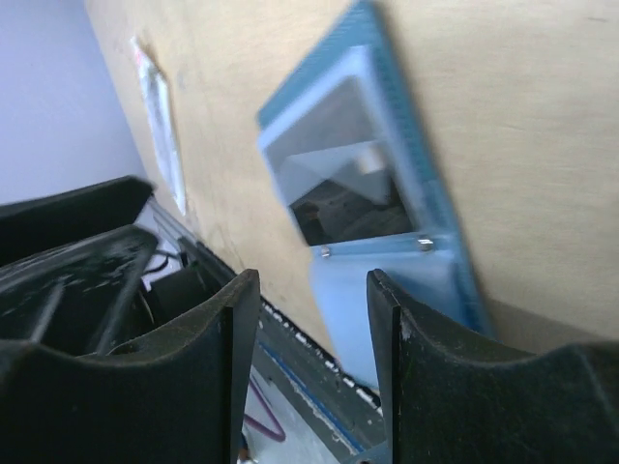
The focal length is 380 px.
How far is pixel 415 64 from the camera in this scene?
0.11 m

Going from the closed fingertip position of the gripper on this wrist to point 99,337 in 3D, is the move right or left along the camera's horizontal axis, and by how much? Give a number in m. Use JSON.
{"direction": "left", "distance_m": 0.087}

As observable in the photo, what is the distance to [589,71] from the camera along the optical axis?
7.8cm

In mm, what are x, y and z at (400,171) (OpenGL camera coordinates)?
(27, 21, -120)

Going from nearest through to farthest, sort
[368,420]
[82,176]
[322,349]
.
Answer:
[368,420] < [322,349] < [82,176]

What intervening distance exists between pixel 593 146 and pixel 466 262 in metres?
0.05

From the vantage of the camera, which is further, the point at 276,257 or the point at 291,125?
the point at 276,257

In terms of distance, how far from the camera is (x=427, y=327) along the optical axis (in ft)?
0.29

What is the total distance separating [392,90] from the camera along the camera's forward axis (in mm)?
116

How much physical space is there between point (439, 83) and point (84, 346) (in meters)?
0.16

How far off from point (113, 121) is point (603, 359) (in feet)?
2.31

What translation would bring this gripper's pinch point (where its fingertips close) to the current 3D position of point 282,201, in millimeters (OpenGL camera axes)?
(-15, 34, -42)

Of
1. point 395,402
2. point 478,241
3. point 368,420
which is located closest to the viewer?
point 395,402

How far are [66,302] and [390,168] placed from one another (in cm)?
12.8

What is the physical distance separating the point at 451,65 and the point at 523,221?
1.86 inches

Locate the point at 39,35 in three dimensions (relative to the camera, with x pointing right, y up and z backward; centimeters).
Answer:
(-39.2, 28.6, -53.2)

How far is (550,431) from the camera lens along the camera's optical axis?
1.50 inches

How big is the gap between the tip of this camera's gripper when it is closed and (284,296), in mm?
143

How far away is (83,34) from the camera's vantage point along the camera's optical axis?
554 millimetres

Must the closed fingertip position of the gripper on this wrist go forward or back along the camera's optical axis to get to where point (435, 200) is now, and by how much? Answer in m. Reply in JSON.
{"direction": "back", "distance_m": 0.030}

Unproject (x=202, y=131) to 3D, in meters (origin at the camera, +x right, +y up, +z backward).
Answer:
(-0.089, 0.083, -0.299)

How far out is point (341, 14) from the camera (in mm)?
129

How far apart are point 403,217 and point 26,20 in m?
0.65

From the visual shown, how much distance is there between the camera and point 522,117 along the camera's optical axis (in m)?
0.09

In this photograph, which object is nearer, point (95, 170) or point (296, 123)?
point (296, 123)

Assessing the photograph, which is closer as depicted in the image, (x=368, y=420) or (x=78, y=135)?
(x=368, y=420)

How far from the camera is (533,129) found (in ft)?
0.30
